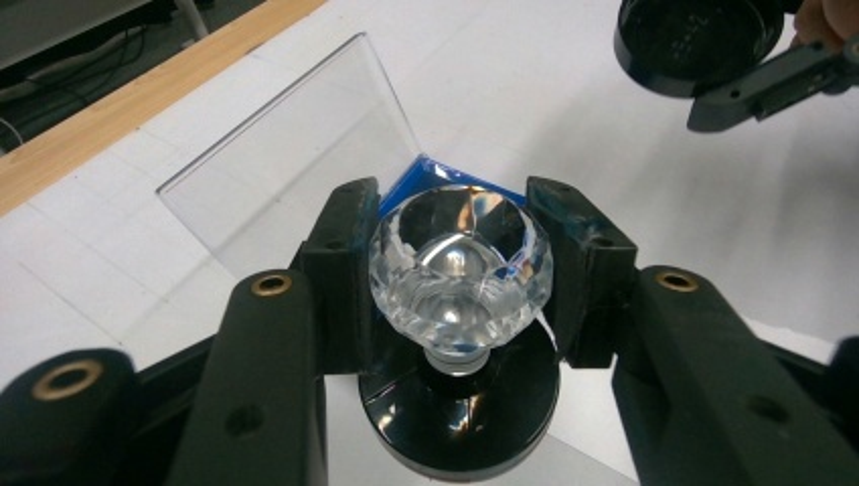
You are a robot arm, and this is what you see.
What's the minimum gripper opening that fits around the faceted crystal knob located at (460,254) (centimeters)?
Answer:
3.6 cm
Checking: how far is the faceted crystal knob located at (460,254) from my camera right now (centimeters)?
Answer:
9.1 cm
